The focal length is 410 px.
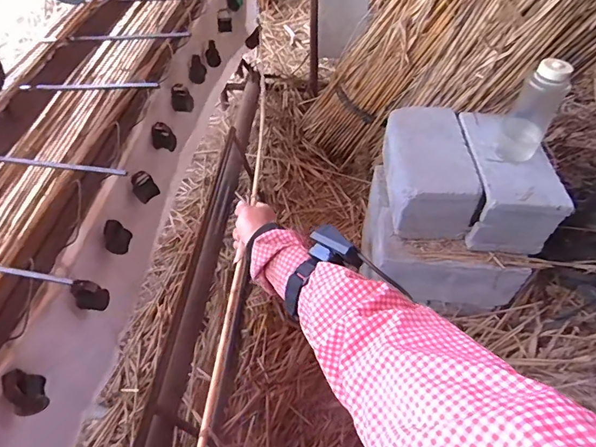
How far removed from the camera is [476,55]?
118.5cm

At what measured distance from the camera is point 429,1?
1380 mm

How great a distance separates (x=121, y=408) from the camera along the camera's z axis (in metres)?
1.279

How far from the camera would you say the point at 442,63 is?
4.377 ft

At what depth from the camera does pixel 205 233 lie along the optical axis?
4.222ft

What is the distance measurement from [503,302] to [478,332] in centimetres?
12.1

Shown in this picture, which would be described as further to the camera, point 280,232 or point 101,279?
point 101,279

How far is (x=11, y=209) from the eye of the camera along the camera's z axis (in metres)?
0.911

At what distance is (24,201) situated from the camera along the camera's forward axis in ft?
3.091

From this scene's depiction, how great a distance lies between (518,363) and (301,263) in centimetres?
98.3

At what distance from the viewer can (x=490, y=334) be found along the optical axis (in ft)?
4.246

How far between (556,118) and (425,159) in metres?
1.546

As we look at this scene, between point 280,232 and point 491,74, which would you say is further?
point 491,74

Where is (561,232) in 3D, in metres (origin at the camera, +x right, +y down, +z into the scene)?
(0.885, 0.029, 1.396)

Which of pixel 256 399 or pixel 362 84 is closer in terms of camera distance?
pixel 256 399

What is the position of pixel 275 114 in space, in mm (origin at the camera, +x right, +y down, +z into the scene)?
(-117, -574, 2171)

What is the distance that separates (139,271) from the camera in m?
1.027

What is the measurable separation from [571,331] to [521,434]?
1229 millimetres

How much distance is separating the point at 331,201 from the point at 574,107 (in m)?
1.501

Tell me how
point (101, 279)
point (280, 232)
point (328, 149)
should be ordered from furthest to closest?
point (328, 149) → point (101, 279) → point (280, 232)

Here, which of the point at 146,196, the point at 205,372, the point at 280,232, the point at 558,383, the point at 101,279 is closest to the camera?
the point at 280,232

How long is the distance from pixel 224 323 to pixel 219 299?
8.8 cm

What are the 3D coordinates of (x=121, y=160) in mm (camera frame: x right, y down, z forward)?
(-386, -138, 896)
